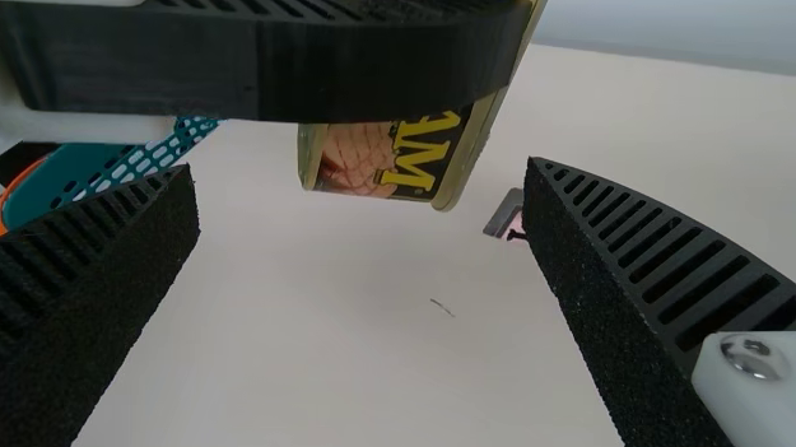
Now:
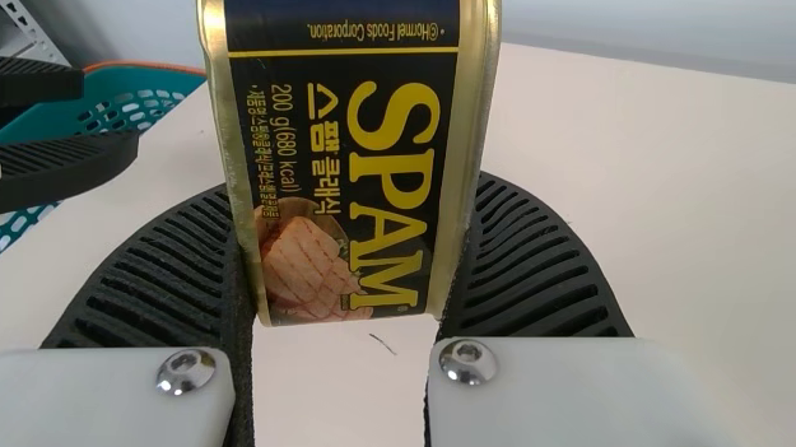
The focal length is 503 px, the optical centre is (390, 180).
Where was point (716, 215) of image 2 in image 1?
[756, 198]
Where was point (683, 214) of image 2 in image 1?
[724, 197]
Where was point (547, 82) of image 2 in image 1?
[592, 79]
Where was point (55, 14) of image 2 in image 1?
hidden
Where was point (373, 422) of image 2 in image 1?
[436, 373]
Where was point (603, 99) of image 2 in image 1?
[646, 94]
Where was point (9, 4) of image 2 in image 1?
hidden
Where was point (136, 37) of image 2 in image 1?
hidden
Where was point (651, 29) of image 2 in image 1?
[694, 29]
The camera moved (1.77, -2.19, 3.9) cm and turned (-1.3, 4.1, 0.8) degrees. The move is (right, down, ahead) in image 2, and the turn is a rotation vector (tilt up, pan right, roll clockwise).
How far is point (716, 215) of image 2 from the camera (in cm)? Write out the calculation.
Match in image 1: (756, 198)
Lens distortion: small
Corrected for the turn = (756, 198) rotated by (1.3, -4.1, -0.8) degrees = (704, 181)
Disparity in y = 181 - 215 = -34 px
Pixels from centre = 181 - 180 = 1 px
Depth = (focal length * move down - pixels from centre * move ahead) / disparity = (503 * (-2.19) - 1 * 3.9) / (-34) = (-1101.57 - 3.9) / (-34) = -1105.47 / (-34) = 32.5 cm
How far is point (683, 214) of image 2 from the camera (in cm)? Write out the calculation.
Match in image 1: (724, 197)
Lens distortion: small
Corrected for the turn = (724, 197) rotated by (1.3, -4.1, -0.8) degrees = (674, 181)
Disparity in y = 181 - 214 = -33 px
Pixels from centre = 181 - 180 = 1 px
Depth = (focal length * move down - pixels from centre * move ahead) / disparity = (503 * (-2.19) - 1 * 3.9) / (-33) = (-1101.57 - 3.9) / (-33) = -1105.47 / (-33) = 33.5 cm
